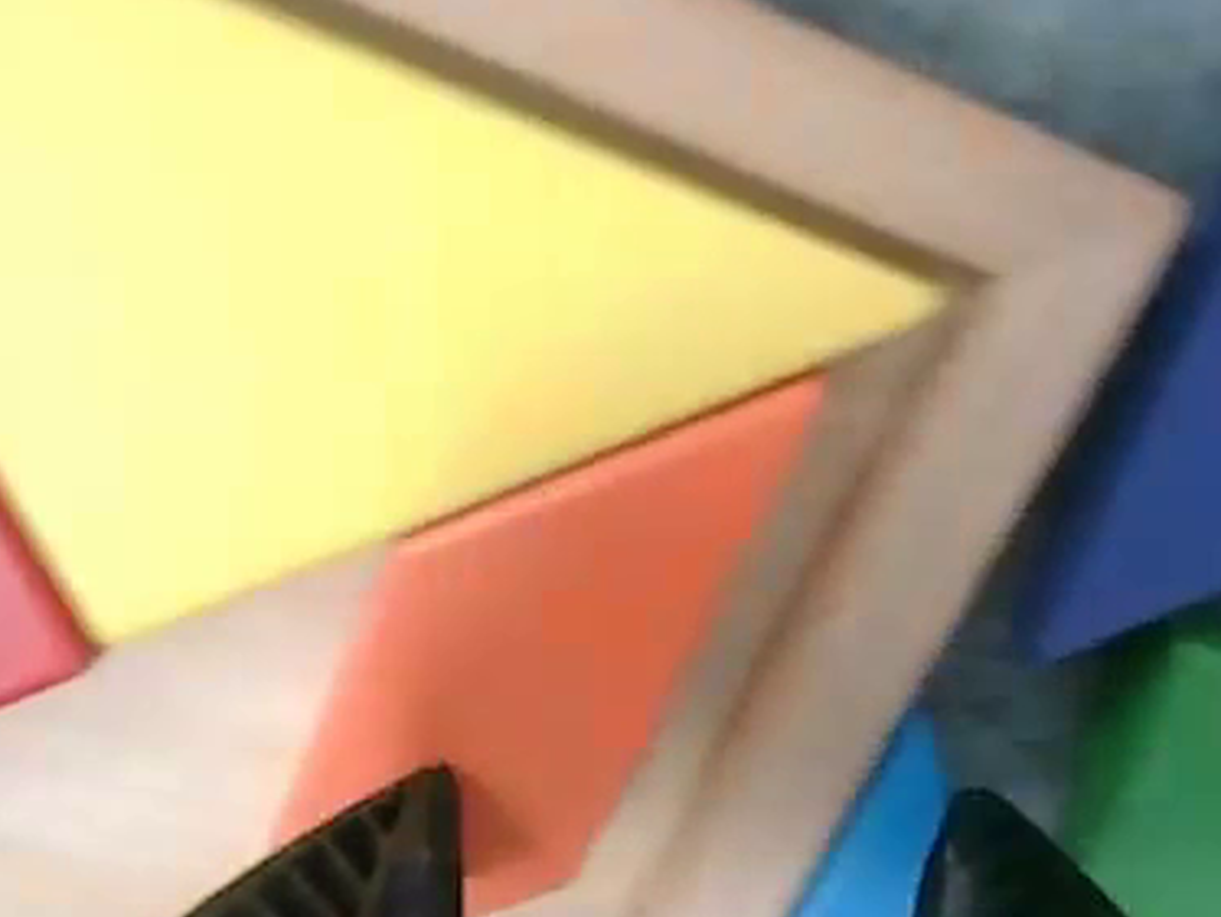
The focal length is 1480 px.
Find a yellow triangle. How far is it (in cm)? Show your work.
Position in the image: (256, 298)
Endpoints: (54, 568), (287, 14)
Apparent span = √((287 - 54)² + (568 - 14)²) = 601 px
Physical span ≈ 4.7 cm
Depth = focal length × physical span / apparent span = 1480 × 4.7 / 601 = 11.6 cm
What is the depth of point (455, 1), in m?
0.10
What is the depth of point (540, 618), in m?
0.12
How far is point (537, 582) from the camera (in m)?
0.12
